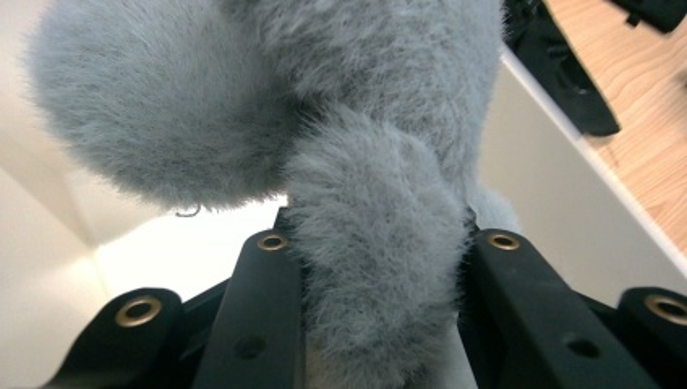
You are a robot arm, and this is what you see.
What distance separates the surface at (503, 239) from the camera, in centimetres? 8 cm
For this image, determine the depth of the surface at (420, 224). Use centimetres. 7 cm
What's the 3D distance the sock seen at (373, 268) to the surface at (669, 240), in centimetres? 38 cm
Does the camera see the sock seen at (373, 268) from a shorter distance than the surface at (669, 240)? Yes
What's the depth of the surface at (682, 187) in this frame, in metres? 0.34 m
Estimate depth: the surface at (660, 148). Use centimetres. 36 cm
